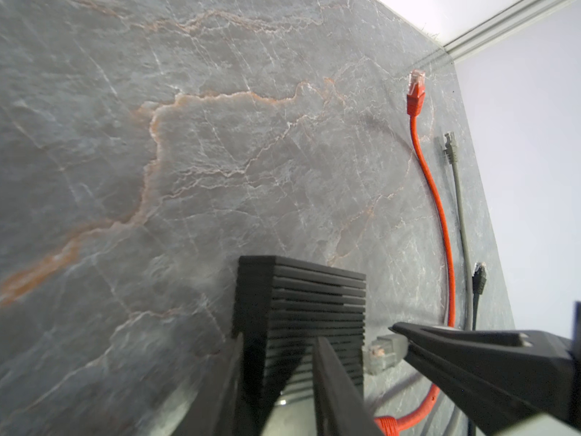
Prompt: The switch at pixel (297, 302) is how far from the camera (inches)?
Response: Estimated at 4.0 inches.

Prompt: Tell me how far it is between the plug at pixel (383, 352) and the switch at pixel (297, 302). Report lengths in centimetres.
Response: Close to 6.2 centimetres.

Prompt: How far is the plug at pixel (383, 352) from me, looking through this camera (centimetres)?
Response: About 13.0 centimetres from the camera.

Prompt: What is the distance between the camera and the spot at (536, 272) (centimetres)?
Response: 56.7 centimetres or so.

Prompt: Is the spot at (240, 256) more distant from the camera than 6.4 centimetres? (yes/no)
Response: Yes.

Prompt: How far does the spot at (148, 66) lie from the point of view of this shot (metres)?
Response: The spot at (148, 66) sits about 0.099 metres away.

